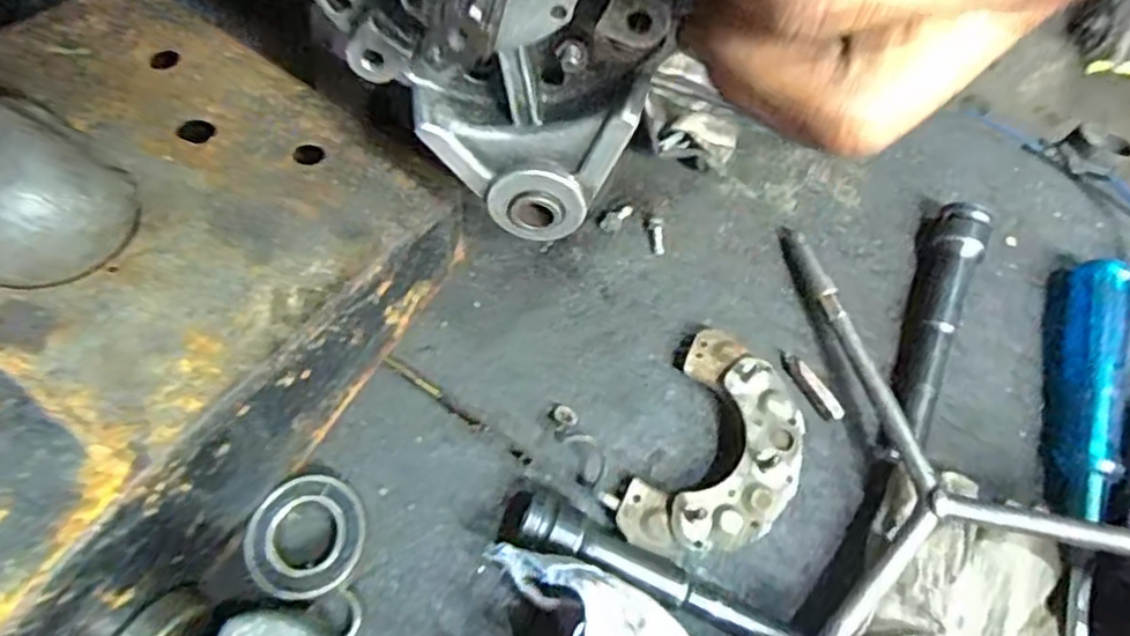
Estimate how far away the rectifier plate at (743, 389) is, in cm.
30.6
